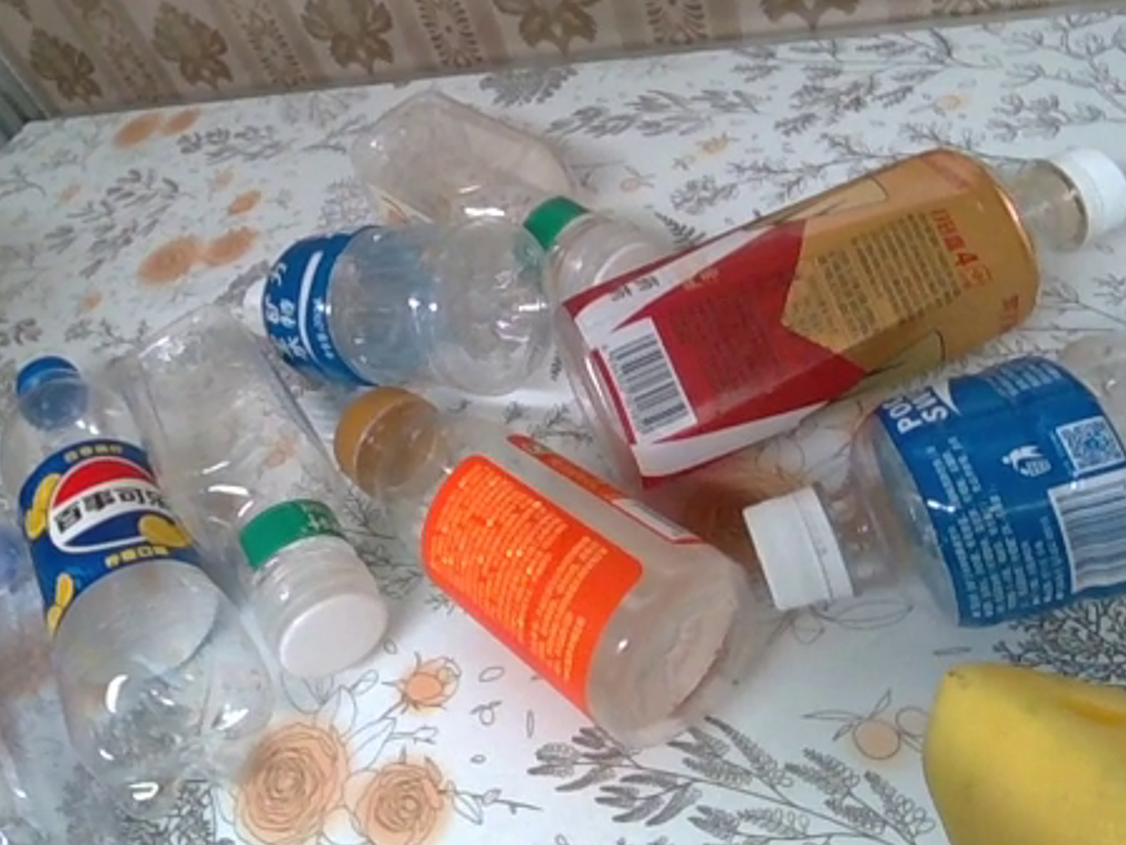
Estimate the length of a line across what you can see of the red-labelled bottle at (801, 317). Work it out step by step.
True size ≈ 18.6 cm
Endpoints: (596, 424), (1108, 158)
Apparent size = √((1108 - 596)² + (424 - 158)²) = 577 px
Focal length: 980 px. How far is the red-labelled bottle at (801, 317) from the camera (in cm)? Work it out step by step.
Depth = focal length · true size / apparent size = 980 · 18.6 / 577 = 31.6 cm
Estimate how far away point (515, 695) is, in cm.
31.0
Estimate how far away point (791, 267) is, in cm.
29.3
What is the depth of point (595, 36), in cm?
56.8
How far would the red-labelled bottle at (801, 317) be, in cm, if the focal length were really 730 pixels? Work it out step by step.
Depth = focal length · true size / apparent size = 730 · 18.6 / 577 = 23.5 cm
